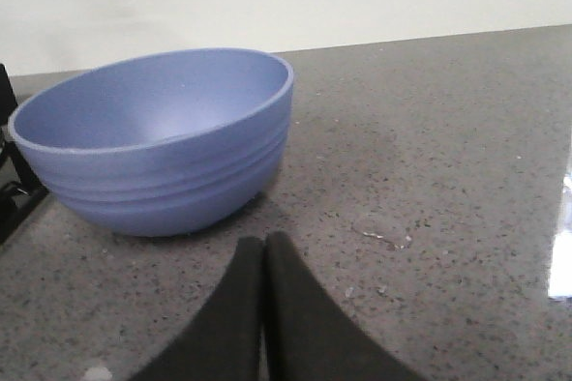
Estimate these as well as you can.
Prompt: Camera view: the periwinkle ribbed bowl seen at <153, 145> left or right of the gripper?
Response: Left

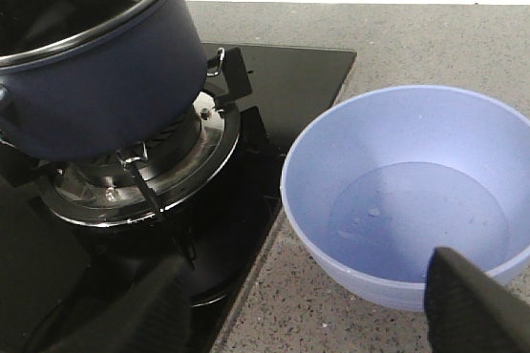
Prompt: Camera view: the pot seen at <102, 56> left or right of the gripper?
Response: Left

